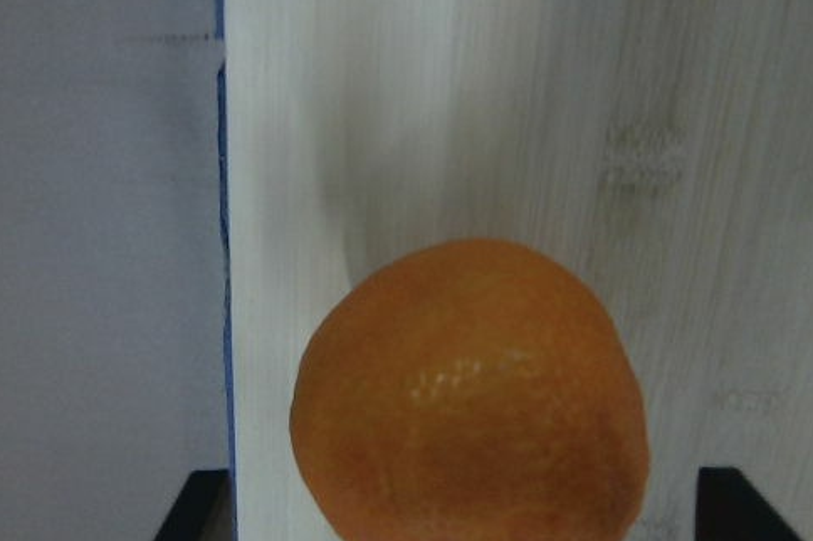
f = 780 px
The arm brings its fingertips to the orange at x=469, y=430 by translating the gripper one millimetre right, twenty millimetres up and eighteen millimetres back.
